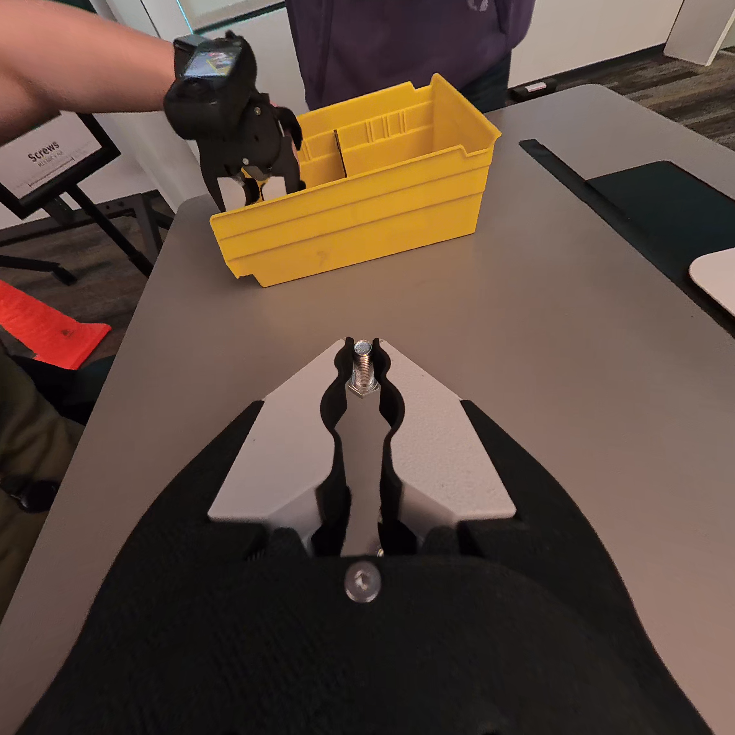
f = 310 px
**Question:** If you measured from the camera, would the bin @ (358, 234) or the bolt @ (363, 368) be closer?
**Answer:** The bolt is the nearer one.

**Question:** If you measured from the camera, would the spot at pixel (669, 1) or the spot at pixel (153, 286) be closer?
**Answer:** The spot at pixel (153, 286) is the nearer one.

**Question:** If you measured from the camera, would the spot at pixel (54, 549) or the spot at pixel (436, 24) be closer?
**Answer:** The spot at pixel (54, 549) is the nearer one.

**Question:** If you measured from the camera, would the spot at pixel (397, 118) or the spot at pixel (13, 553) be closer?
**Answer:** The spot at pixel (13, 553) is the nearer one.

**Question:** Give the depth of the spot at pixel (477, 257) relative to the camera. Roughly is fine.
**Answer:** Close to 341 mm.

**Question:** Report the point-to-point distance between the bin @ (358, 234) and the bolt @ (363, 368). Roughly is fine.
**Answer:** It comes to 242 mm.

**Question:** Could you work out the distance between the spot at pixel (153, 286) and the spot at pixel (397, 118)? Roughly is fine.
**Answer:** It comes to 408 mm.

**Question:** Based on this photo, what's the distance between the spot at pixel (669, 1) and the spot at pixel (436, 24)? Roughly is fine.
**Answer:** Around 3114 mm, point to point.

